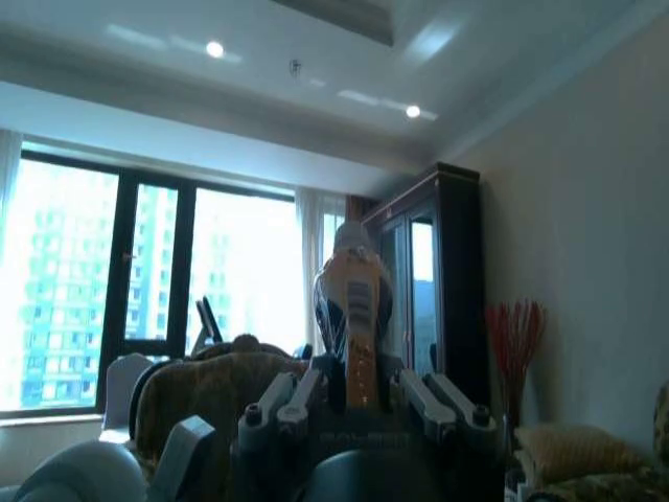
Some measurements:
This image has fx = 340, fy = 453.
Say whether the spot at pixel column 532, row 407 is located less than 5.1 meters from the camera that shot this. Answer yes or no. yes
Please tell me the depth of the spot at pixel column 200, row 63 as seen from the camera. 2.47 meters
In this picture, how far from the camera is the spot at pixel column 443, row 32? 2.15 meters
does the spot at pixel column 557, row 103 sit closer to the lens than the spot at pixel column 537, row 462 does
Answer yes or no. no
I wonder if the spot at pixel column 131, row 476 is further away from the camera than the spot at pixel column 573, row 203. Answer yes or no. no
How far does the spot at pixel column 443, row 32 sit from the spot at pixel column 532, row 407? 1.92 meters
